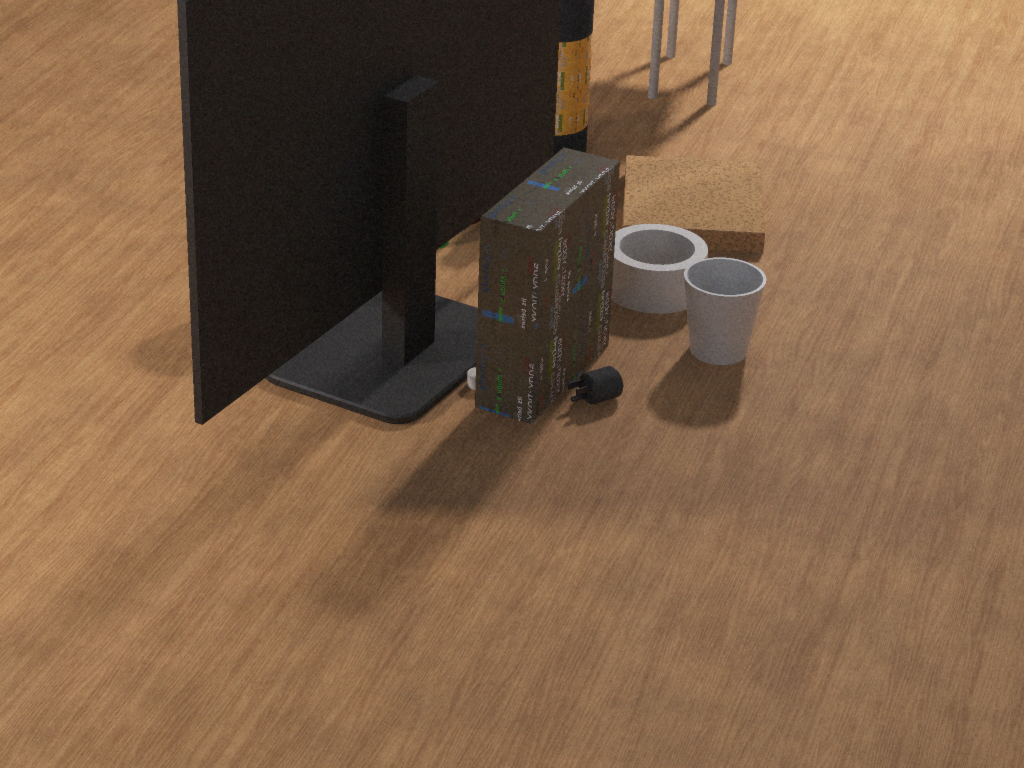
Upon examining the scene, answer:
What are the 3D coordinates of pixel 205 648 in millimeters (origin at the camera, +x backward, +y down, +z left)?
(-1836, 208, 241)

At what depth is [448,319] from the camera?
2280mm

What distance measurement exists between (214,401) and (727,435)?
1.564ft

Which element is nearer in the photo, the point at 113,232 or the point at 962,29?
the point at 113,232

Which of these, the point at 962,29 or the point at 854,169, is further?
the point at 962,29

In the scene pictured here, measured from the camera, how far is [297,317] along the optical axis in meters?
2.053

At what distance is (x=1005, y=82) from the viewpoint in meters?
2.852

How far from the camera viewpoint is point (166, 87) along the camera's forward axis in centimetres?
275.6

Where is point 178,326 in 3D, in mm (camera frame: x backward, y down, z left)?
(-2271, -56, 324)

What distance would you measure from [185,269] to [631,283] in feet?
1.486

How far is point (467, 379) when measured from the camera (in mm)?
2191

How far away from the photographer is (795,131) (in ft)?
8.887

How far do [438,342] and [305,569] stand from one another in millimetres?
378

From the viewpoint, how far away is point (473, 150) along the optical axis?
2259mm

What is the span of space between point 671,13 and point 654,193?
16.99 inches

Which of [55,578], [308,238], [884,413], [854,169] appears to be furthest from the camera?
[854,169]

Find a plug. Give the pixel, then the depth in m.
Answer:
(598, 385), 2.155 m

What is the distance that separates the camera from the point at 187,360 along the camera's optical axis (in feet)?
7.269
